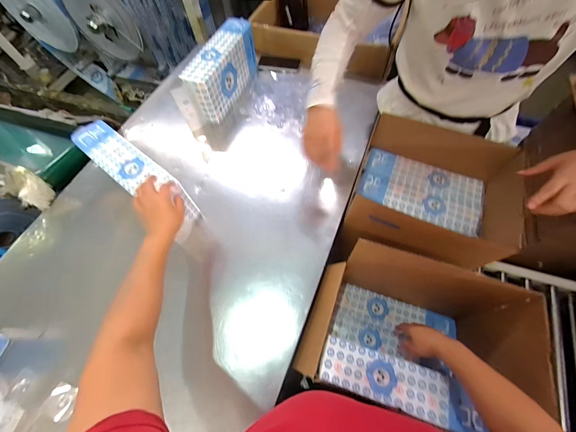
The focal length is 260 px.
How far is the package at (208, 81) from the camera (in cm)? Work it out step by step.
Opposite edges: (251, 29), (181, 113)
Real size ≈ 36.2 cm
Size in the image = sqrt((251 - 181)^2 + (113 - 29)^2) = 109 px
Distance from the camera = focal length * real size / size in the image = 260 * 36.2 / 109 = 86.3 cm
